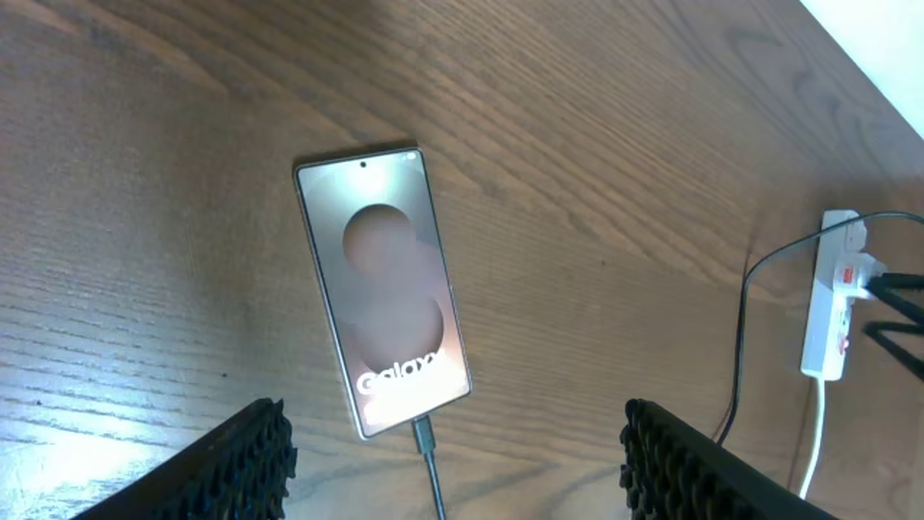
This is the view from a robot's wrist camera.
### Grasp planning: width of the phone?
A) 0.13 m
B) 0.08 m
B)

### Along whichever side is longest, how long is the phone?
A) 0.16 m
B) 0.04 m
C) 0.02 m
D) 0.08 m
A)

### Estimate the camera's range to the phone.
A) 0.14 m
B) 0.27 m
B)

